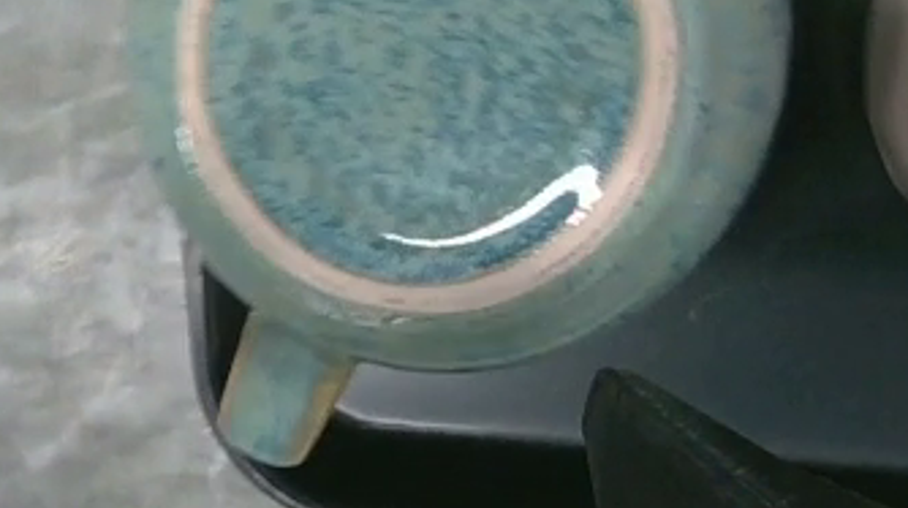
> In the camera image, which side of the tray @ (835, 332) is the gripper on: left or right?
Left.
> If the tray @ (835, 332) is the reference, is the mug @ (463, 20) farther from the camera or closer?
Closer.
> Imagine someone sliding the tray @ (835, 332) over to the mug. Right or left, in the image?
Left.
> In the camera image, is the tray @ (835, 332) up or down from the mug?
Down.
